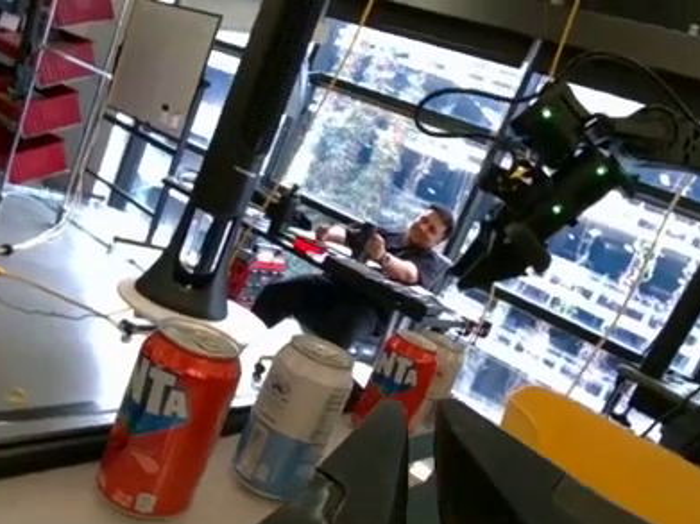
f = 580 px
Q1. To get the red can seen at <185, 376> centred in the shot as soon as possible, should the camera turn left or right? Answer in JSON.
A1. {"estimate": "left"}

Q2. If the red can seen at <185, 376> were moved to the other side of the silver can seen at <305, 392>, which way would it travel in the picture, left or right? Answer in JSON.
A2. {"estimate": "right"}

